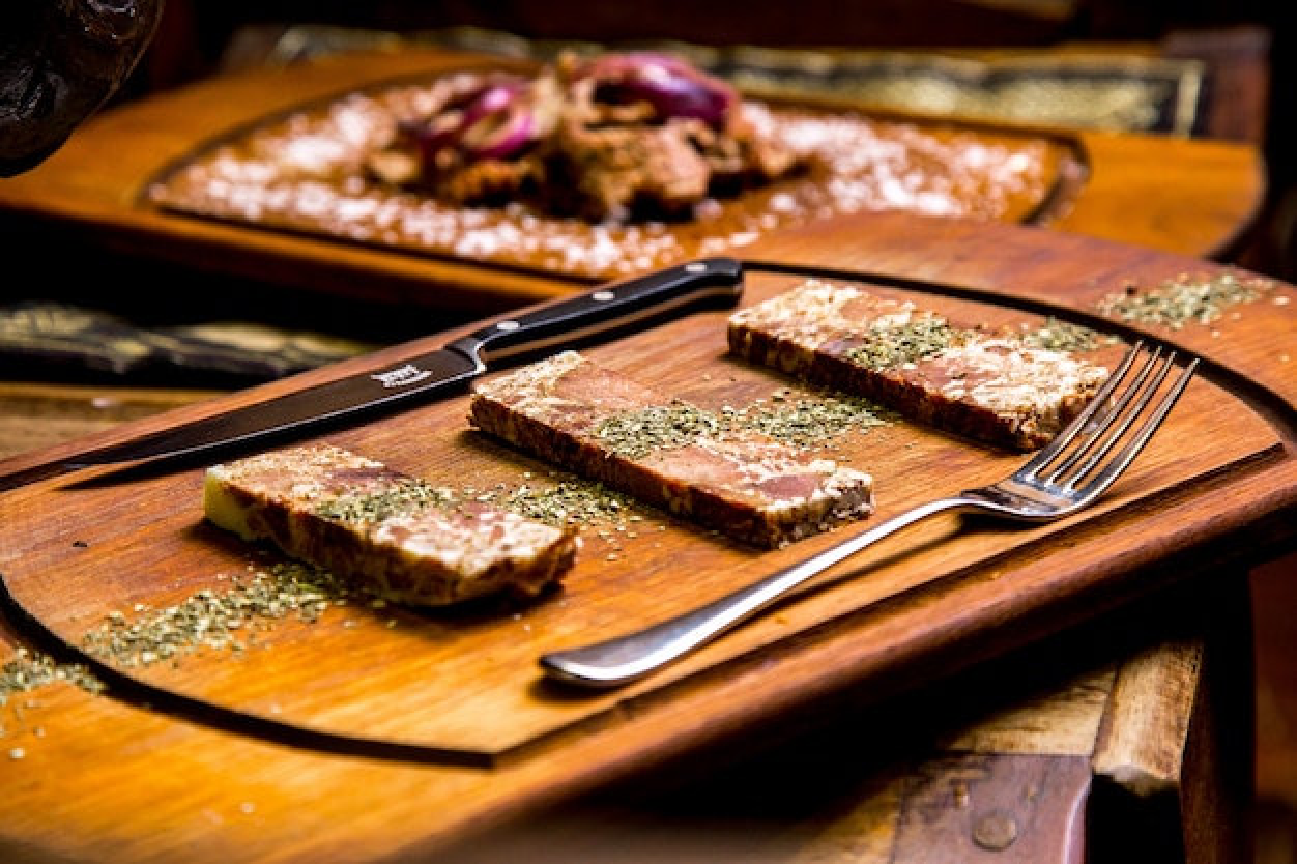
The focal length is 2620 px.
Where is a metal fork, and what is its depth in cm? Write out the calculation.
Position in the image: (1007, 498)
Opposite edges: (560, 678), (1194, 367)
Size in pixels = sqrt((1194 - 560)^2 + (678 - 367)^2) = 706 px
True size: about 17.9 cm
Depth = focal length * true size / size in pixels = 2620 * 17.9 / 706 = 66.4 cm
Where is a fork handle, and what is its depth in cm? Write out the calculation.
Position in the image: (715, 614)
Opposite edges: (554, 676), (964, 498)
Size in pixels = sqrt((964 - 554)^2 + (676 - 498)^2) = 447 px
True size: about 10.1 cm
Depth = focal length * true size / size in pixels = 2620 * 10.1 / 447 = 59.2 cm
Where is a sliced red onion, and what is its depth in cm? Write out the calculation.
Position in the image: (661, 85)
Opposite edges: (587, 67), (734, 102)
Size in pixels = sqrt((734 - 587)^2 + (102 - 67)^2) = 151 px
True size: about 6.2 cm
Depth = focal length * true size / size in pixels = 2620 * 6.2 / 151 = 107.6 cm
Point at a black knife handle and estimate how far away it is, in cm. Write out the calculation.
Position in the image: (608, 309)
Opposite edges: (448, 347), (742, 272)
Size in pixels = sqrt((742 - 448)^2 + (347 - 272)^2) = 303 px
True size: about 9.2 cm
Depth = focal length * true size / size in pixels = 2620 * 9.2 / 303 = 79.6 cm
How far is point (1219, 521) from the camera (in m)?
0.664
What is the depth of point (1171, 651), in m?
0.677
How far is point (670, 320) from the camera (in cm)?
80.3
